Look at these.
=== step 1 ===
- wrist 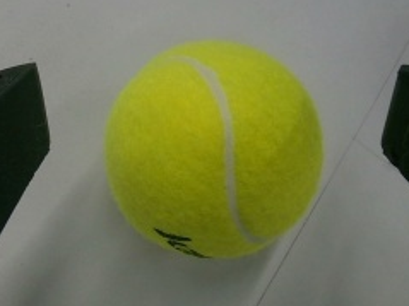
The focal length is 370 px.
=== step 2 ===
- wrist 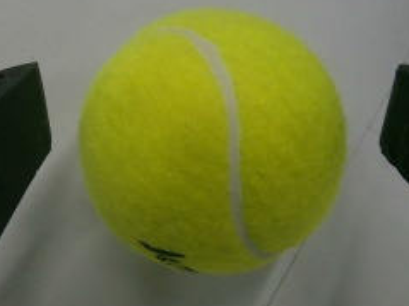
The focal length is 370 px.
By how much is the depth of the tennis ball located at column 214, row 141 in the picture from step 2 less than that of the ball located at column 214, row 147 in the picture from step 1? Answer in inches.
0.8 in
